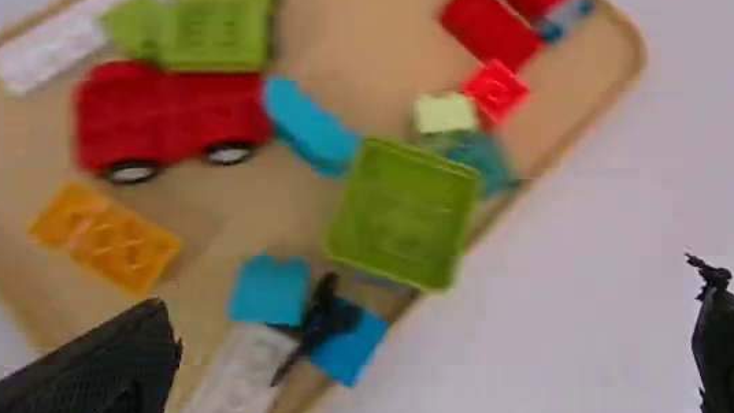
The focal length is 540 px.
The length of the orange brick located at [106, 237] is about 6.4 centimeters.
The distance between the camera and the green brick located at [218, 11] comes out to 29.3 centimeters.
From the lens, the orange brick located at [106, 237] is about 25.2 centimeters away.
